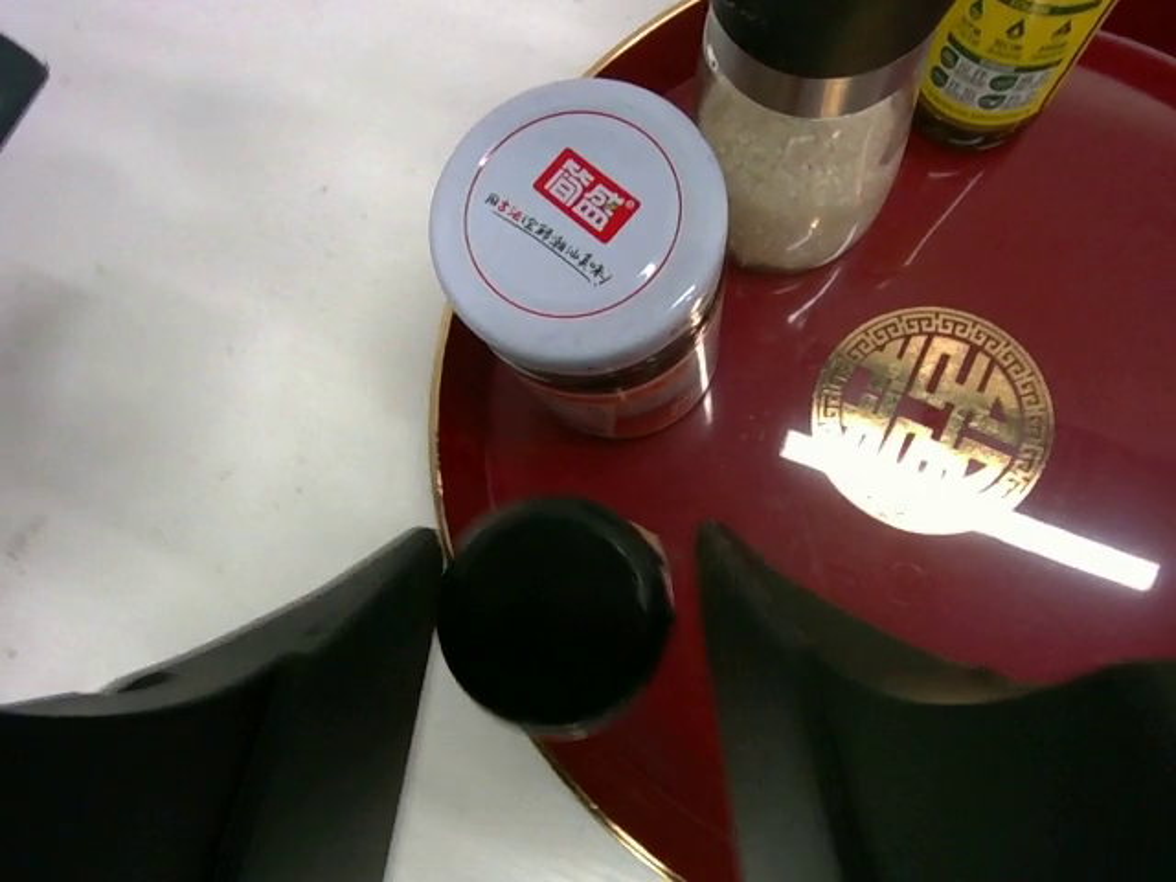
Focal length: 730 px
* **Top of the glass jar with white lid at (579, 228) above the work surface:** 9.9 centimeters.
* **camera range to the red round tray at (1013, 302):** 22.2 centimeters.
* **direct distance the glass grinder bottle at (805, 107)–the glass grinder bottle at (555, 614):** 11.9 centimeters.
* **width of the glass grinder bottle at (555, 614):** 4.0 centimeters.
